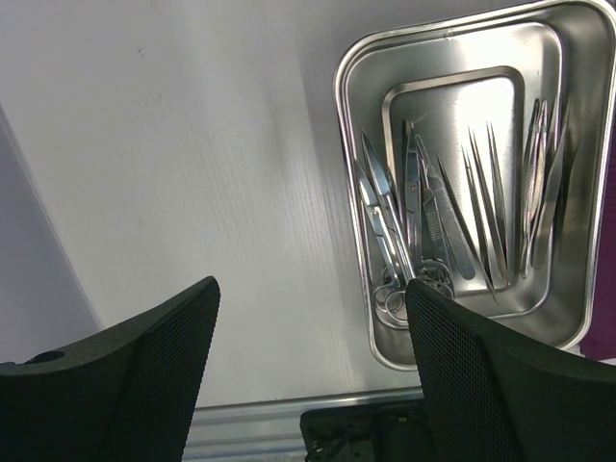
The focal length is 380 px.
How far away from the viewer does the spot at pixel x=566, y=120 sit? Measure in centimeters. 25.0 centimetres
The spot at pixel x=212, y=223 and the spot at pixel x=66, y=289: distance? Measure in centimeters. 15.5 centimetres
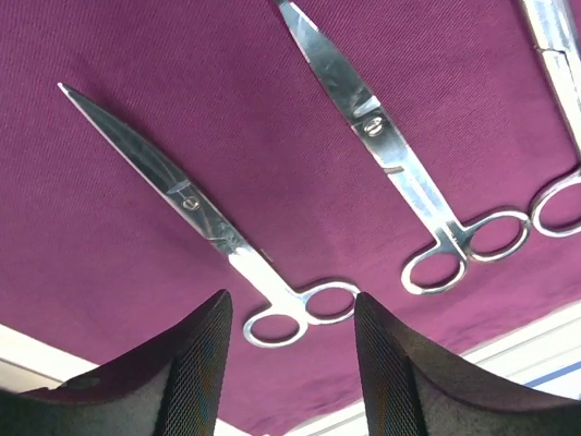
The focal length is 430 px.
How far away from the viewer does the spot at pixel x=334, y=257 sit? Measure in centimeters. 15.9 centimetres
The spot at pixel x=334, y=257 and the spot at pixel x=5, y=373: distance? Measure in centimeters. 14.8 centimetres
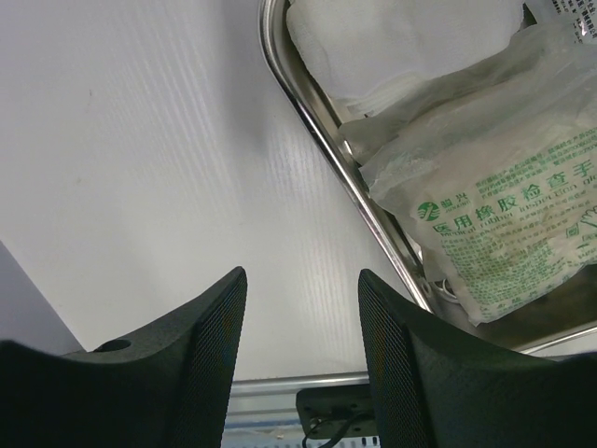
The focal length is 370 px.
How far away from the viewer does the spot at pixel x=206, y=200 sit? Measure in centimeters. 21.0 centimetres
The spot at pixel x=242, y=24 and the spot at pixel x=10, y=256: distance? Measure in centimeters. 21.4 centimetres
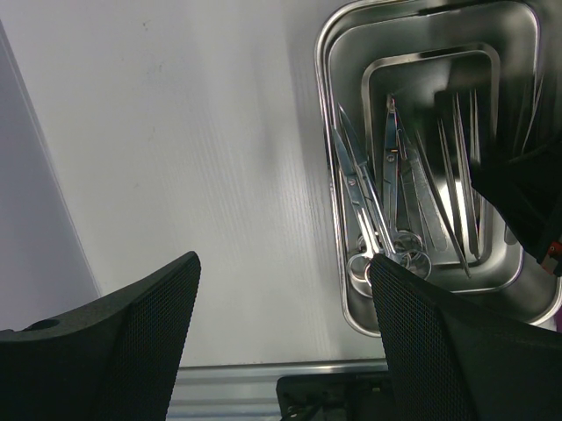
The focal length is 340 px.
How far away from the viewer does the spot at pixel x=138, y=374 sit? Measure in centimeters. 8.9 centimetres
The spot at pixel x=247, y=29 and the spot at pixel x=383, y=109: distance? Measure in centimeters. 11.7 centimetres
